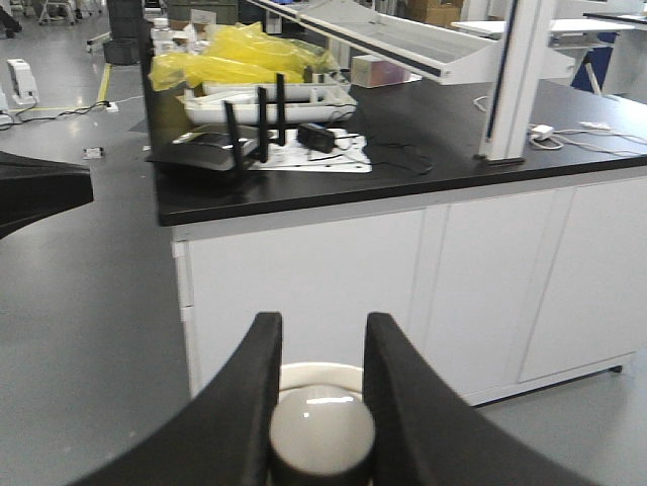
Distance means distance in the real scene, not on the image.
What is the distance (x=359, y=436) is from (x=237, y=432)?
25 mm

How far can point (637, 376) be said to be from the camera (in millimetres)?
1603

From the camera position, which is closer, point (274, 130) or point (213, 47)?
point (274, 130)

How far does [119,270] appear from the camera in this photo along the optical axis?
6.867 feet

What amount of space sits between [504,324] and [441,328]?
198 millimetres

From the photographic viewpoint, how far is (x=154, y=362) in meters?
1.61

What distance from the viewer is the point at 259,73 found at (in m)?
1.50

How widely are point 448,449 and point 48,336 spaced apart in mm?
1942

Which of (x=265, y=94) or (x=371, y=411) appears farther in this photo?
(x=265, y=94)

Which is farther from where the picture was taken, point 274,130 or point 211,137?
point 274,130

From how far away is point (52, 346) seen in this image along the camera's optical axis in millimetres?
1676

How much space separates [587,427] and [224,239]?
3.866ft

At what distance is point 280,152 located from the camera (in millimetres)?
1107

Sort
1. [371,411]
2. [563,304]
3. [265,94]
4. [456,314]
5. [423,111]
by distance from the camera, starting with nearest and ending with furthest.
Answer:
[371,411] < [265,94] < [456,314] < [563,304] < [423,111]

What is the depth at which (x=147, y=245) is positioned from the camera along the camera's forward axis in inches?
89.80

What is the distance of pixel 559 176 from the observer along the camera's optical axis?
1130 mm

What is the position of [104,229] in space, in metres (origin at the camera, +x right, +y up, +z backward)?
(-1.045, -0.026, -2.407)

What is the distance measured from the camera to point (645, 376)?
1.60m

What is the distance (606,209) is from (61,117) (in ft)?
12.78

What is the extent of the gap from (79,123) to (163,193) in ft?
11.09

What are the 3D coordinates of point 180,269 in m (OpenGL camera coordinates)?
(-0.268, -0.086, -0.941)

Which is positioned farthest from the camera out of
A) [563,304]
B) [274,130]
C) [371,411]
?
[563,304]

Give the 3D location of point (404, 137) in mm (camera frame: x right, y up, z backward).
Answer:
(206, 218, -1257)
